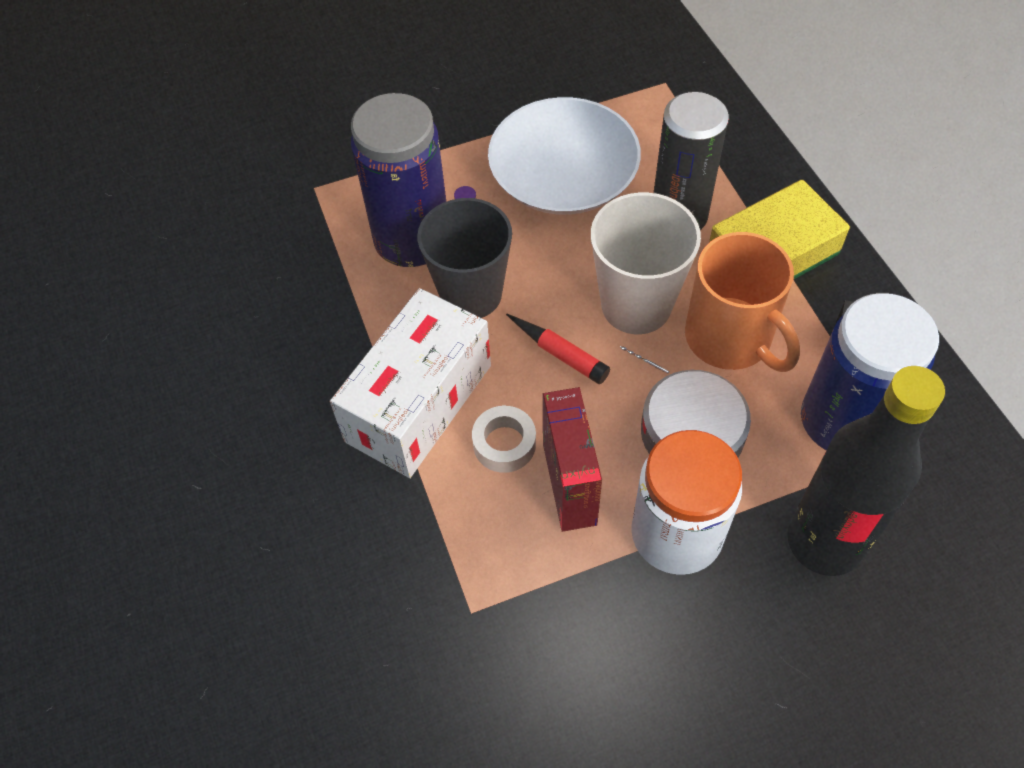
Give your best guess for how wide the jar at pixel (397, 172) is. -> 6.8cm
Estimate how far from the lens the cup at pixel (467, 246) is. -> 91.9cm
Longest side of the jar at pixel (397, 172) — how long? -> 15.8cm
